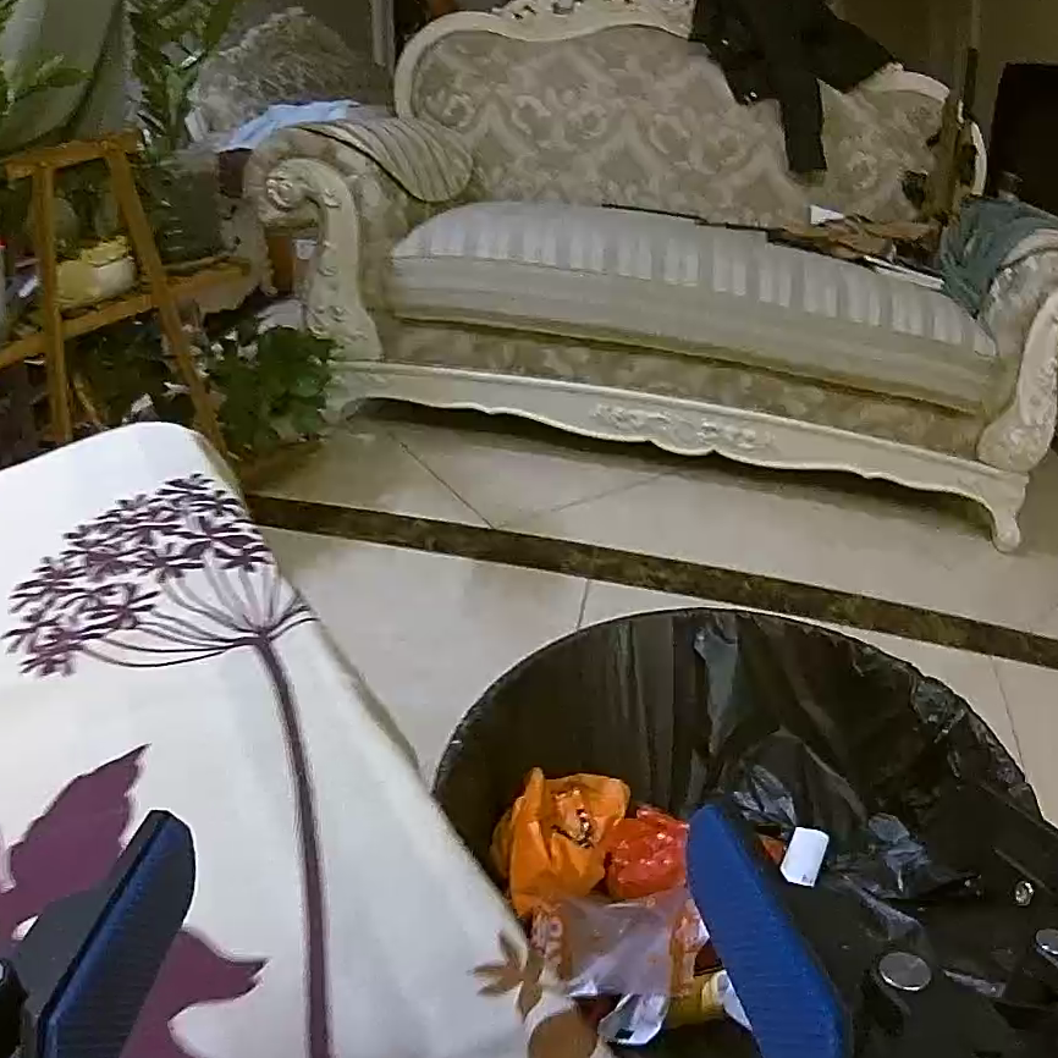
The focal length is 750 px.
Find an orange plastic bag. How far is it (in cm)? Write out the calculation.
Position in the image: (554, 832)
Edges: (498, 825), (605, 859)
Apparent size = sqrt((605 - 498)^2 + (859 - 825)^2) = 112 px
Real size ≈ 5.0 cm
Distance from the camera = focal length * real size / apparent size = 750 * 5.0 / 112 = 33.5 cm
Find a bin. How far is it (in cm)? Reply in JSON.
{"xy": [696, 706], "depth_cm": 36.5}
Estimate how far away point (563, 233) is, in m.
1.310
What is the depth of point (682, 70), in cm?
145.5
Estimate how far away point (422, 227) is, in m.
1.388
